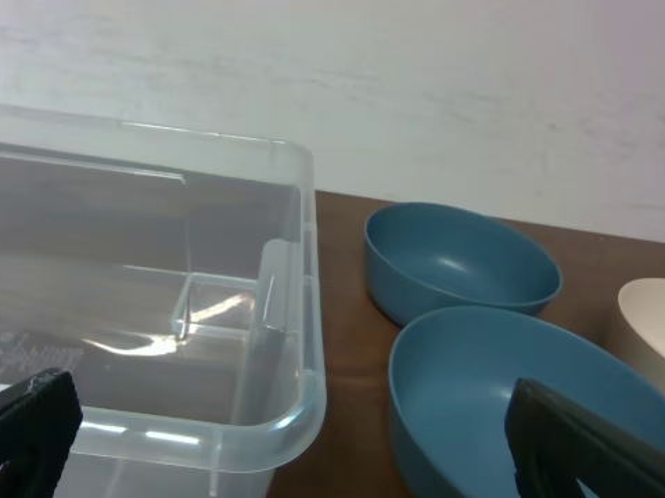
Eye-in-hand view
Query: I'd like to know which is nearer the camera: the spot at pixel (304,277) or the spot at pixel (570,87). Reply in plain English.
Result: The nearer one is the spot at pixel (304,277).
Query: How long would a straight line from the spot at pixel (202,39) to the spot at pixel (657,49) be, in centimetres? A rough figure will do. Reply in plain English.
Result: 51 cm or so.
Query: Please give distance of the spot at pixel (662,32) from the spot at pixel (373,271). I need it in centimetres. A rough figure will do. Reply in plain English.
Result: That's roughly 43 cm.
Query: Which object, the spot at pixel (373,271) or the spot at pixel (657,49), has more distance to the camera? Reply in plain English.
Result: The spot at pixel (657,49) lies farther out.
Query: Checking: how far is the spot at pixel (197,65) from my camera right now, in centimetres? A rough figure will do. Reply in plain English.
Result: Close to 52 cm.
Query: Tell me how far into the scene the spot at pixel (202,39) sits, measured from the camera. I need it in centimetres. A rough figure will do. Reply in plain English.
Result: The camera is 51 cm from the spot at pixel (202,39).
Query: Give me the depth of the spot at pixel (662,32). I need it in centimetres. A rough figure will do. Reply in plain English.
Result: The depth is 52 cm.
